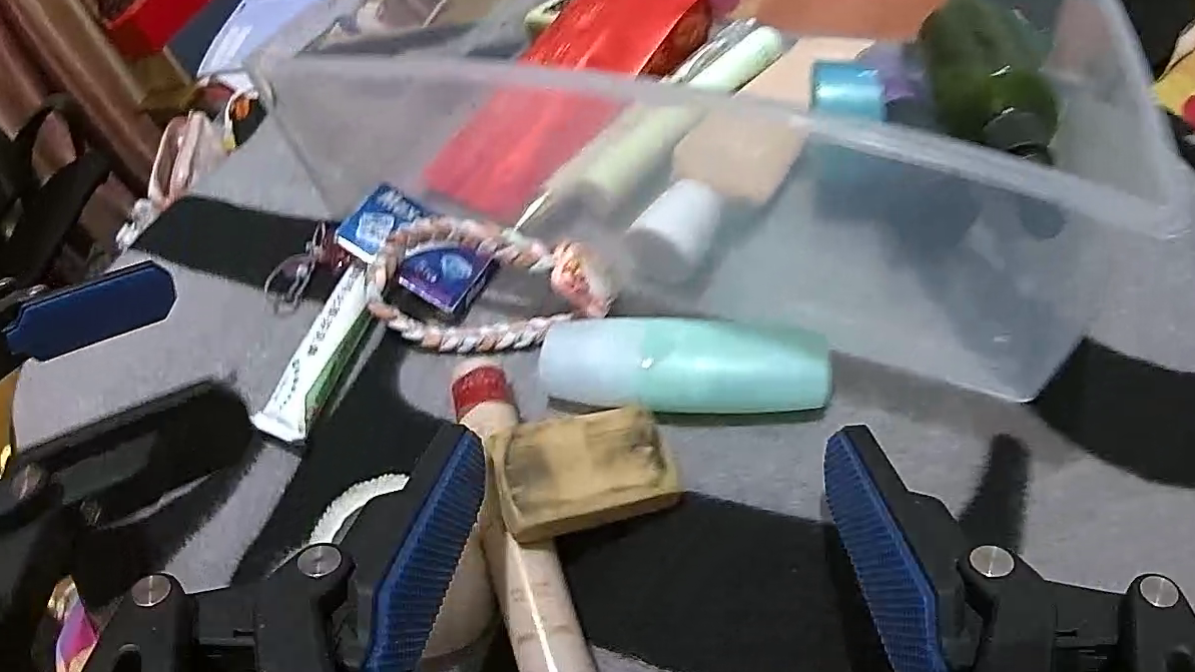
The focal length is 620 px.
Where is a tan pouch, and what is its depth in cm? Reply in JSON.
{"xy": [582, 471], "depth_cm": 12.5}
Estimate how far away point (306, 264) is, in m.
0.203
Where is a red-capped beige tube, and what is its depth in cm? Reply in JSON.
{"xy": [542, 617], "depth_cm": 10.9}
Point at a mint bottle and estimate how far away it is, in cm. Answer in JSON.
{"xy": [681, 378], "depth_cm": 14.6}
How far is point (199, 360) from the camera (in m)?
0.187
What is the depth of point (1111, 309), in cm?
14.9
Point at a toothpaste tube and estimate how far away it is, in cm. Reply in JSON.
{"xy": [322, 361], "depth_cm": 16.4}
